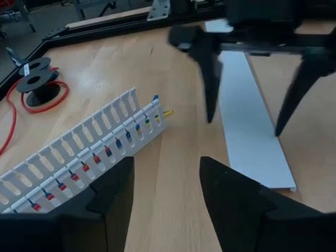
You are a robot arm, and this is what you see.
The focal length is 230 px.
the spool at (36, 69) depth along approach from the fingertips	347 mm
pre-approach TCP alignment for the spool at (36, 69)	227 mm to the left, then 13 mm up
